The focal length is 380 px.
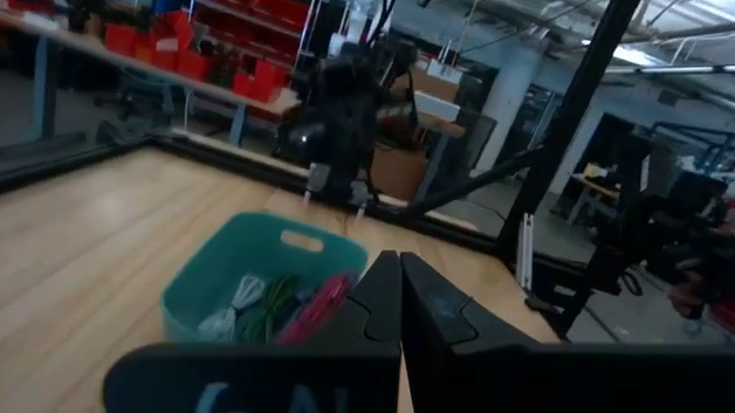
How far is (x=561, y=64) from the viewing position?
5.033 m

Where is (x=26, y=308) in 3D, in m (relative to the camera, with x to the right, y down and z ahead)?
(-0.265, 0.079, 0.292)

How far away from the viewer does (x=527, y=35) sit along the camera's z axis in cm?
501.3

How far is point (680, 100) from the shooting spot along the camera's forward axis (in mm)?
4919

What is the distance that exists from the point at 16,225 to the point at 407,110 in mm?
465

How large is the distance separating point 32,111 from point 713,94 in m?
7.285

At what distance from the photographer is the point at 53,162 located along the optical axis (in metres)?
0.500

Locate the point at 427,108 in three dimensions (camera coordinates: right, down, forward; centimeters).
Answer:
(36.9, -60.1, 232.2)

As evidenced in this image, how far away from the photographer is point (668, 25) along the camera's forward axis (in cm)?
421.3

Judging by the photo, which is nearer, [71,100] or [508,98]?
[71,100]

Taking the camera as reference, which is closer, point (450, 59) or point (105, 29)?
point (105, 29)

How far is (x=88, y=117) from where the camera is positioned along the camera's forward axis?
10.594ft

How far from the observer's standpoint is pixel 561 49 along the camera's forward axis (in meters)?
5.017

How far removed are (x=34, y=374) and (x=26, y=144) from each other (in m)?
2.961

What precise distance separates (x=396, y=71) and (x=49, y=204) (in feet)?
1.991

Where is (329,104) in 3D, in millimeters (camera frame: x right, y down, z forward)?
(-51, -138, 514)

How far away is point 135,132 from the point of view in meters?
0.685

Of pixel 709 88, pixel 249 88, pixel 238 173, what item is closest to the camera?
pixel 238 173

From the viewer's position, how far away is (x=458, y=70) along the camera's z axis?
262.5 centimetres

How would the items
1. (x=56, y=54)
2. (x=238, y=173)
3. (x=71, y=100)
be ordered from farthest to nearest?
1. (x=71, y=100)
2. (x=56, y=54)
3. (x=238, y=173)

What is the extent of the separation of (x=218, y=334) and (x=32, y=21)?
2.612 metres

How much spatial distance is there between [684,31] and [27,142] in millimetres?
6147

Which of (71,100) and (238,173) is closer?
(238,173)
